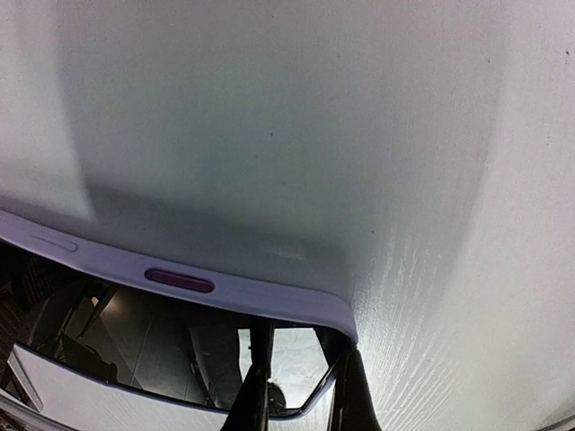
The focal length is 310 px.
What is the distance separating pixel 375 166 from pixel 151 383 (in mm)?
114

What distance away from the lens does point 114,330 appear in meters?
0.092

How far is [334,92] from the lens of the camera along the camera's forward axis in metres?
0.060

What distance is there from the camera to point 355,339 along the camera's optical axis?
0.082 meters

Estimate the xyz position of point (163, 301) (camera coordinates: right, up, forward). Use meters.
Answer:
(-0.035, -0.025, 0.084)

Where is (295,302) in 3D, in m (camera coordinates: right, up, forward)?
(0.004, -0.023, 0.081)

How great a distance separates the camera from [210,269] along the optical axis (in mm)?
84

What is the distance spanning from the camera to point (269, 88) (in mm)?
61

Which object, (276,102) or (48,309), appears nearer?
(276,102)

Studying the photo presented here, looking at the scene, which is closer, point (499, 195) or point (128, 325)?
point (499, 195)

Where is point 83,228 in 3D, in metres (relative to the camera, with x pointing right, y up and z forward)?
(-0.059, -0.004, 0.080)

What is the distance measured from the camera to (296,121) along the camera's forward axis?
2.52 inches

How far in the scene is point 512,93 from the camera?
0.184ft

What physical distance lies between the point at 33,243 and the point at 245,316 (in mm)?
70

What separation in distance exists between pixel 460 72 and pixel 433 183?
0.028 metres

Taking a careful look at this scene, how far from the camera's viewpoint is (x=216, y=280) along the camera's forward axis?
3.19 inches

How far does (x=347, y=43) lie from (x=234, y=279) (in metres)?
0.065

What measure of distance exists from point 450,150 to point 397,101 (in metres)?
0.018

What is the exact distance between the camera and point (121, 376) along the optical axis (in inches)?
4.09

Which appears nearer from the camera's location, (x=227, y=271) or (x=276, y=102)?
(x=276, y=102)

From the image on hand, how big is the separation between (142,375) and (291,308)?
73 millimetres
